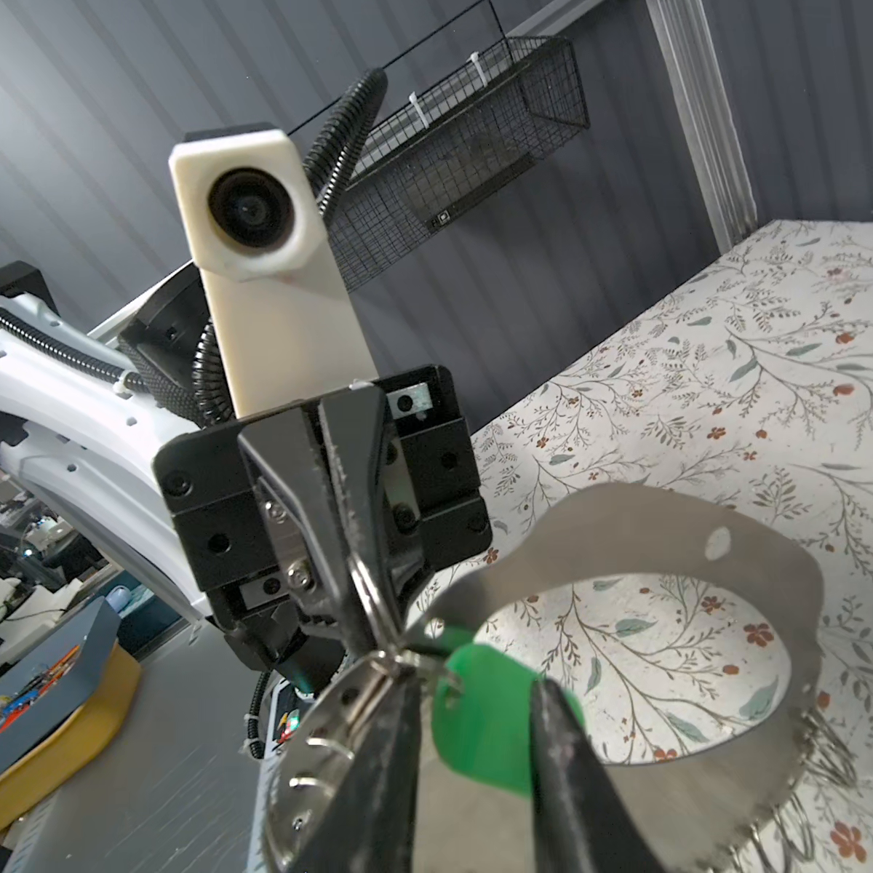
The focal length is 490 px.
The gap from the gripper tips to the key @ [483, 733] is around 0.5 centimeters.
